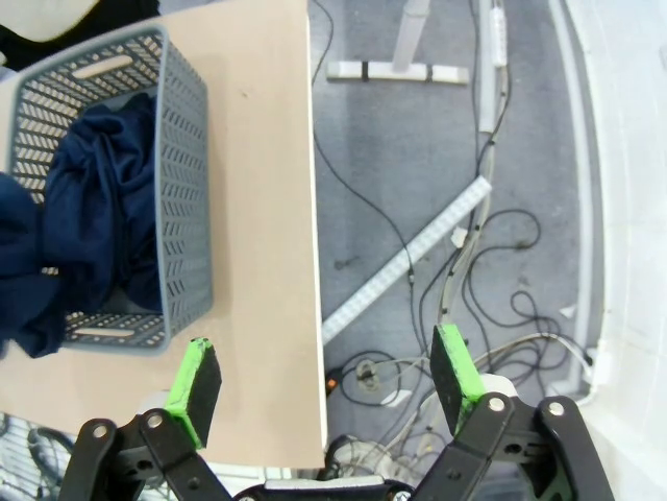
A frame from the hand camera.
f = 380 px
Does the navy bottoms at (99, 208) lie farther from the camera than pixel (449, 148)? No.
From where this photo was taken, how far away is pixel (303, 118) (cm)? About 41.7 centimeters.
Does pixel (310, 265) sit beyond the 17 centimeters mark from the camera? Yes.
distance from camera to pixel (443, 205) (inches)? About 49.1 inches.
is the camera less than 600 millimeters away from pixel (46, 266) Yes.
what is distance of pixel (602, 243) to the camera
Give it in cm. About 113.9 centimeters.
